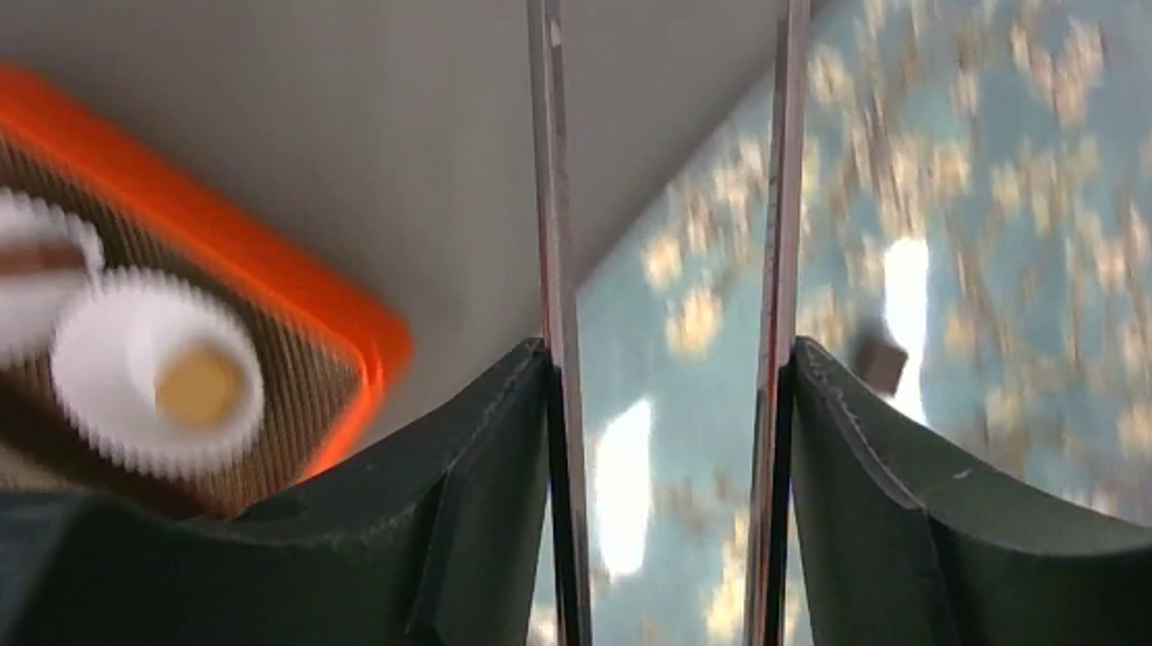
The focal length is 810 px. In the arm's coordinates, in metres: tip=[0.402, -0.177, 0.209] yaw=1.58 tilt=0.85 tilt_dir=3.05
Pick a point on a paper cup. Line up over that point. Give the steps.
Paper cup: at (129, 326)
Where the gripper would land: (624, 289)
Gap right in the image ~ -0.184 m
Gap up in the image ~ -0.010 m
Image right, in the arm's axes = (cos(yaw), sin(yaw)) = (cos(1.58), sin(1.58)) = (-0.009, 1.000)
Image up, in the arm's axes = (-sin(yaw), cos(yaw)) = (-1.000, -0.009)
Move = gap right * image right + gap up * image up = -0.184 * (-0.009, 1.000) + (-0.010) * (-1.000, -0.009) = (0.012, -0.184) m
New position = tip + move = (0.402, -0.177) + (0.012, -0.184) = (0.414, -0.361) m
Distance to move = sqrt(0.012**2 + (-0.184)**2) = 0.184 m
Already lined up (within 0.02 m)? 0.184 >= 0.02, so no
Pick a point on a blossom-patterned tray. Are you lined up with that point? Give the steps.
Blossom-patterned tray: at (1059, 185)
Where the gripper would land: (624, 289)
Gap right in the image ~ 0.186 m
Gap up in the image ~ 0.043 m
Image right, in the arm's axes = (cos(yaw), sin(yaw)) = (cos(1.58), sin(1.58)) = (-0.009, 1.000)
Image up, in the arm's axes = (-sin(yaw), cos(yaw)) = (-1.000, -0.009)
Move = gap right * image right + gap up * image up = 0.186 * (-0.009, 1.000) + 0.043 * (-1.000, -0.009) = (-0.045, 0.186) m
New position = tip + move = (0.402, -0.177) + (-0.045, 0.186) = (0.357, 0.009) m
Distance to move = sqrt((-0.045)**2 + 0.186**2) = 0.191 m
Lined up (within 0.02 m)? 0.191 >= 0.02, so no
